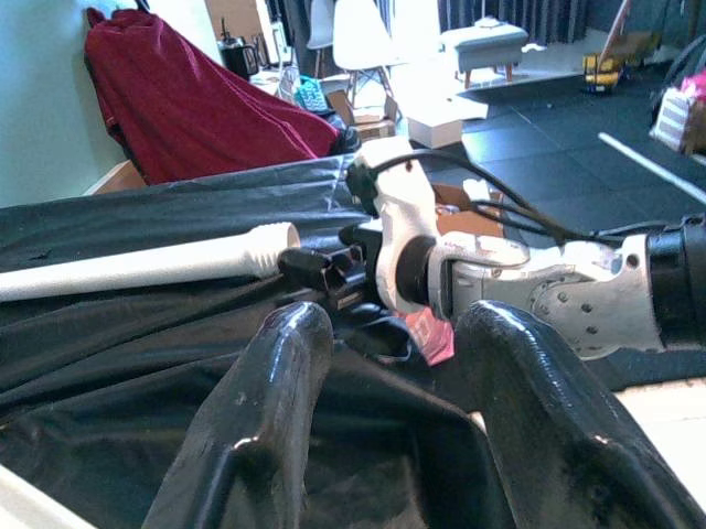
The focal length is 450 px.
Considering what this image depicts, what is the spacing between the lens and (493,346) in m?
0.086

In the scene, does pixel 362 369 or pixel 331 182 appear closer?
pixel 362 369

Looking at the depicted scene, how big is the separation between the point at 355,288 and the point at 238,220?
0.916ft

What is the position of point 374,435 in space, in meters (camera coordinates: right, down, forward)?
(0.011, 0.103, 0.271)

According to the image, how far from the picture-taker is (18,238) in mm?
593

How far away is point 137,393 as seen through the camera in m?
0.305

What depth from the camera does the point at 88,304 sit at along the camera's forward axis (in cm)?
40.4

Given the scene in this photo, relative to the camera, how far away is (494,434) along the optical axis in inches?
3.23

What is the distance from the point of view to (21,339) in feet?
1.247

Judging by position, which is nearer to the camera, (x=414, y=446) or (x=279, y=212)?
(x=414, y=446)

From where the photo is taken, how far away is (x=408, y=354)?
12.05 inches

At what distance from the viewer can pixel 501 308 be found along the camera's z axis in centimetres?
9.3

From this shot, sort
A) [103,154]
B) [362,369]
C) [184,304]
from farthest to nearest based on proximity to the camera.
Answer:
[103,154] → [184,304] → [362,369]

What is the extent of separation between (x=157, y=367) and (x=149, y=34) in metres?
0.999

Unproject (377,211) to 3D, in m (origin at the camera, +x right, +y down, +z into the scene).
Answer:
(0.014, -0.038, 0.312)

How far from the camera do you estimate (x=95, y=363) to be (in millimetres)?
335

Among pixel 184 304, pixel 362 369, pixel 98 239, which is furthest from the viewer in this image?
pixel 98 239

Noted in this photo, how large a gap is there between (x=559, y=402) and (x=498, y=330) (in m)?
0.023

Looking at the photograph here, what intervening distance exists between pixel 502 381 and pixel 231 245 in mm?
347

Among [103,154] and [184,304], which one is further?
[103,154]

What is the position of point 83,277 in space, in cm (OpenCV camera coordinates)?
(-25.1, 1.0, 41.0)

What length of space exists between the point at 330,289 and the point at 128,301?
198mm

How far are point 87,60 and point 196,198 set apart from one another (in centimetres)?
67.7
